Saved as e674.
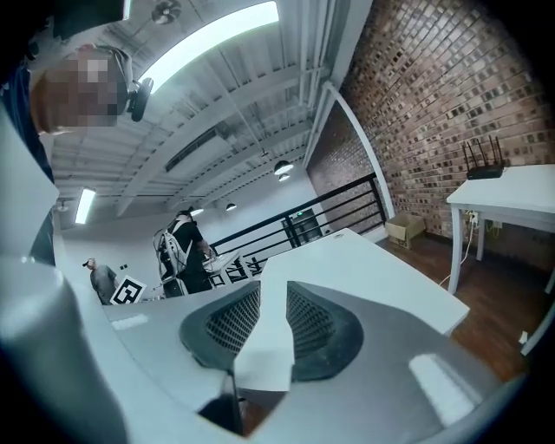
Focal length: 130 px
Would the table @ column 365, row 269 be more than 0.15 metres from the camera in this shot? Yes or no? Yes.
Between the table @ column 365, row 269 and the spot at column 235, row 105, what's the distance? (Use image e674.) Straight line: 2.17 metres.
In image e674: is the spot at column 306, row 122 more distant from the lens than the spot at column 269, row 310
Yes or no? Yes.
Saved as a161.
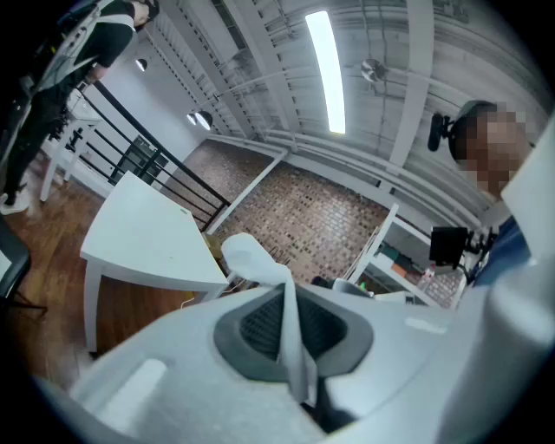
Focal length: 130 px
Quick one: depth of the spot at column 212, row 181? I'd say 3.02 metres.
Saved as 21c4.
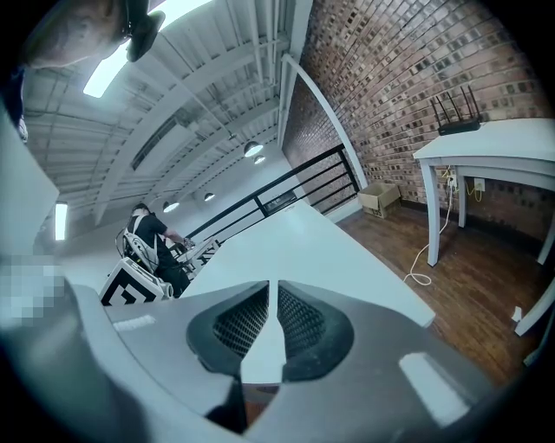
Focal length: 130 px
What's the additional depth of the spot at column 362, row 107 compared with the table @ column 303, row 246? The spot at column 362, row 107 sits 0.64 metres further back.
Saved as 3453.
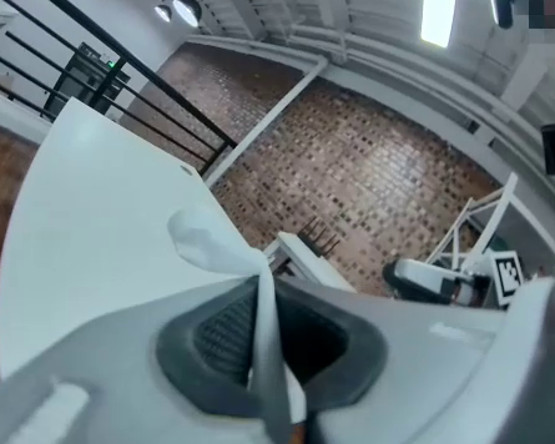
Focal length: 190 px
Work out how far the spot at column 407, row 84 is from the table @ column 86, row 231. roughly 2.55 metres
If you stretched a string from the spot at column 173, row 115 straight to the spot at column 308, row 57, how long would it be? Around 2.49 metres.
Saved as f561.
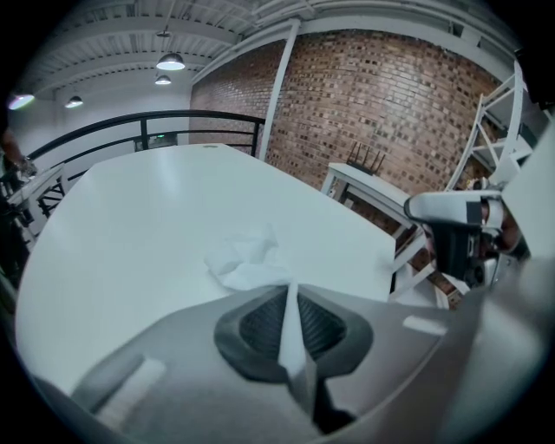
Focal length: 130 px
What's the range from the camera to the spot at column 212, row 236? 0.14 metres.
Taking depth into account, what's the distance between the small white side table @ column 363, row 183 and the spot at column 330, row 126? Around 0.89 metres, point to point.
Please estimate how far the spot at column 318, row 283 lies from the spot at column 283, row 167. About 1.76 metres apart.
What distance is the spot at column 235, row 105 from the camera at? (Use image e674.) The depth is 1.42 metres.
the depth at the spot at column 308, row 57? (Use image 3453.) 1.78 metres from the camera.
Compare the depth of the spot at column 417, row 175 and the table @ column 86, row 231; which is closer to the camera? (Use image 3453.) The table @ column 86, row 231, by the look of it.
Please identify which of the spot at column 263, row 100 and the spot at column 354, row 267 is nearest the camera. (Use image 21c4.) The spot at column 354, row 267 is closer.
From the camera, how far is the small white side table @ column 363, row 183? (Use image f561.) It's 0.66 metres away.
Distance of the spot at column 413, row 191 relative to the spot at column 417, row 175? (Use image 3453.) Around 0.15 metres.
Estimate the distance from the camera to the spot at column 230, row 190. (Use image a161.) The spot at column 230, row 190 sits about 2.65 metres away.
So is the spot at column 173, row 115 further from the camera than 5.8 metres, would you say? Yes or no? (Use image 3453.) No.
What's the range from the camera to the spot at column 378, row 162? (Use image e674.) It's about 1.48 metres away.
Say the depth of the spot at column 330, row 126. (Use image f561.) The spot at column 330, row 126 sits about 1.14 metres away.
